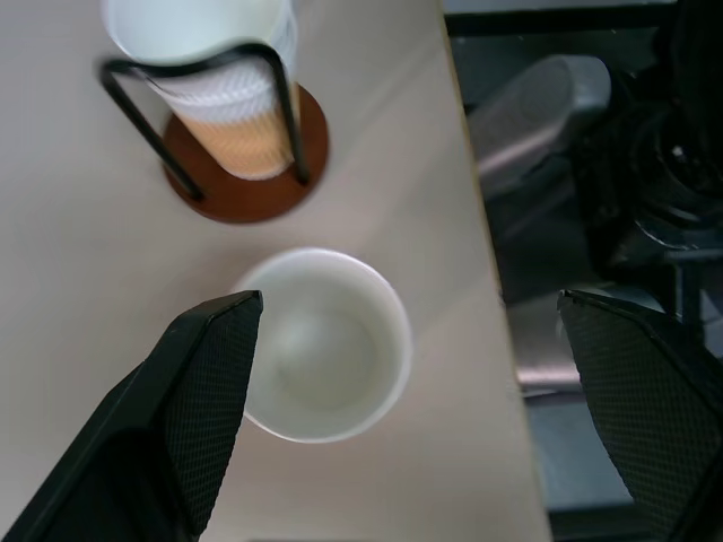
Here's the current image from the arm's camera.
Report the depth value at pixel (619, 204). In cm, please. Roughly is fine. 38 cm
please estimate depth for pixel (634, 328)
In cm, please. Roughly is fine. 8 cm
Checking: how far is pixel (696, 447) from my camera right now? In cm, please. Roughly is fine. 6 cm
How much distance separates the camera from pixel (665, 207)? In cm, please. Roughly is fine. 34 cm
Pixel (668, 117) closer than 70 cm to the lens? Yes
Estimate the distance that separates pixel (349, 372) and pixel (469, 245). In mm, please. 108 mm
